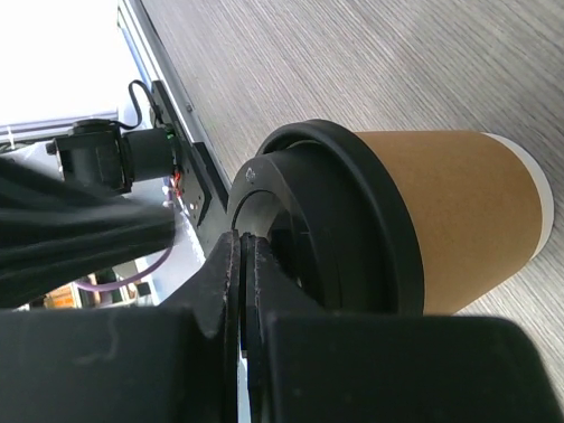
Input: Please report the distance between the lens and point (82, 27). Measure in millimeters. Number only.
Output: 681
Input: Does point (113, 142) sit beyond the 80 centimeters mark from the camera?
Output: nope
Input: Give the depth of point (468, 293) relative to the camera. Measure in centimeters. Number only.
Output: 14.2
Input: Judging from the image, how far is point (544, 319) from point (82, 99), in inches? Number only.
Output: 32.4
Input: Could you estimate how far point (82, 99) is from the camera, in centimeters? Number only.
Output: 79.8
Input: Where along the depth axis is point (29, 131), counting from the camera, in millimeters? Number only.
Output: 761
